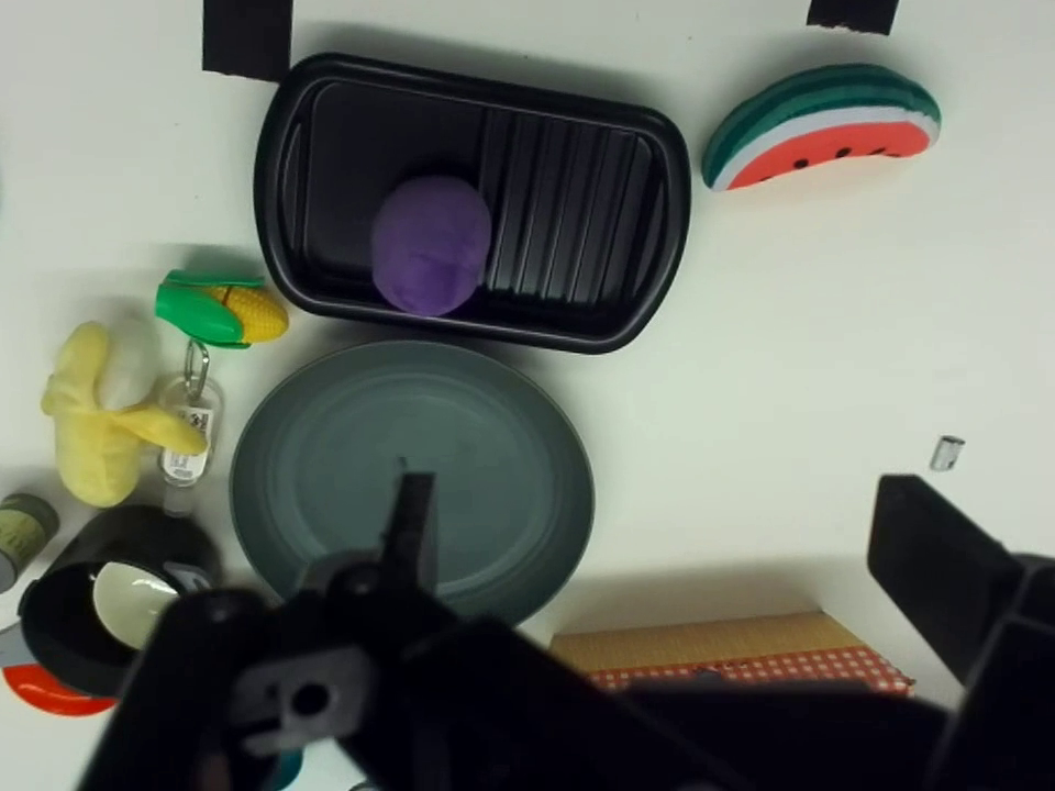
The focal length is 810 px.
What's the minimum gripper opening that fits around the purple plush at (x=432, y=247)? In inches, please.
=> around 2.7 inches
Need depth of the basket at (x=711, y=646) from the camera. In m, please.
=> around 0.604 meters
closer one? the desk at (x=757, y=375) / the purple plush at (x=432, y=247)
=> the purple plush
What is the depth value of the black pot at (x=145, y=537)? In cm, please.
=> around 55.1 centimeters
